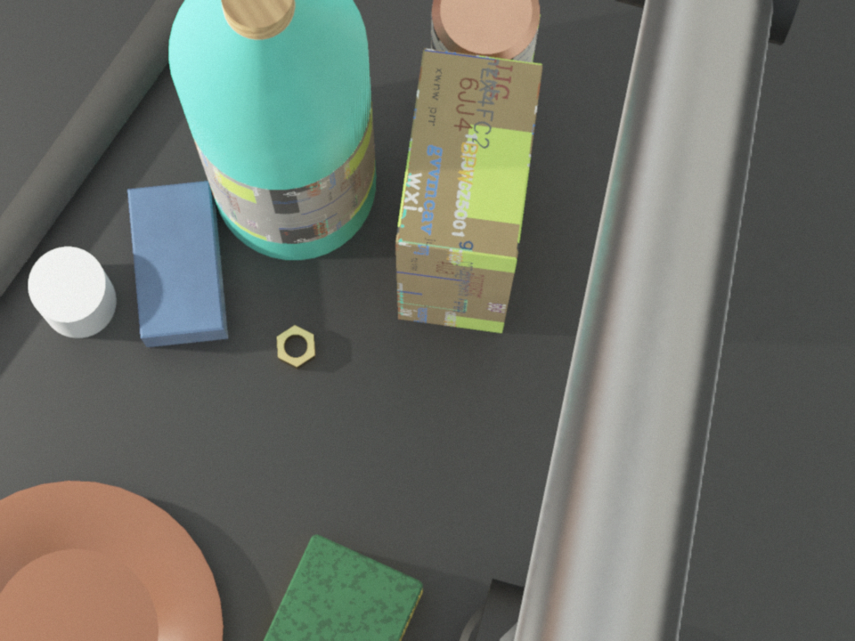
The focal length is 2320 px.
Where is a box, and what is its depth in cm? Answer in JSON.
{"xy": [465, 189], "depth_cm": 106.5}
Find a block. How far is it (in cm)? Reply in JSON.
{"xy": [177, 263], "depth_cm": 121.6}
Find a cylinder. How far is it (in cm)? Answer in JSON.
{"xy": [72, 292], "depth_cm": 119.6}
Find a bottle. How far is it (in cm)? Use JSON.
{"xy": [280, 117], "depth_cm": 100.4}
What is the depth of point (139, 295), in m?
1.213
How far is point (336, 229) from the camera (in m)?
1.205
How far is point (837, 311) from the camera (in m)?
1.243
